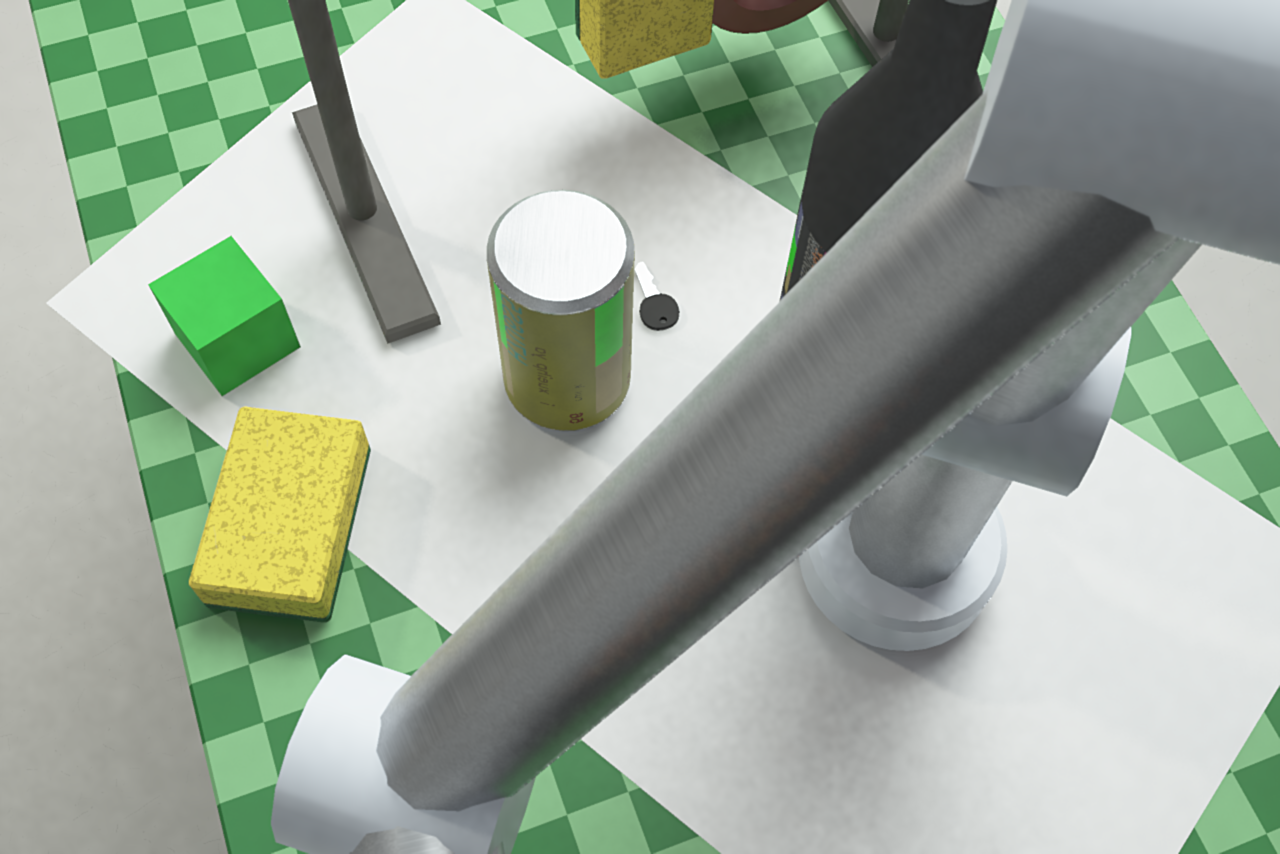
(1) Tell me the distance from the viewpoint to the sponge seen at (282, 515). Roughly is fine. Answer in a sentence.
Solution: Its depth is about 65 centimeters.
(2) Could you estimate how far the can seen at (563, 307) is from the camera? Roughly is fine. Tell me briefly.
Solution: Depth: 60 centimeters.
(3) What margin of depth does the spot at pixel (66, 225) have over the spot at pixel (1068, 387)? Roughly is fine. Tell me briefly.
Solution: Around 108 centimeters deeper.
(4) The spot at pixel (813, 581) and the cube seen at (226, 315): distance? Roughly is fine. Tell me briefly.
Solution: Somewhere around 31 centimeters.
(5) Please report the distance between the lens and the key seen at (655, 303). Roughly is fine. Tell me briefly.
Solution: Somewhere near 74 centimeters.
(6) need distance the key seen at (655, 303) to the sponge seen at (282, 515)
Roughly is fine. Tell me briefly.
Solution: Looks like 22 centimeters.
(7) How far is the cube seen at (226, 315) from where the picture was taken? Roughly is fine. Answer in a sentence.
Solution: The depth is 68 centimeters.
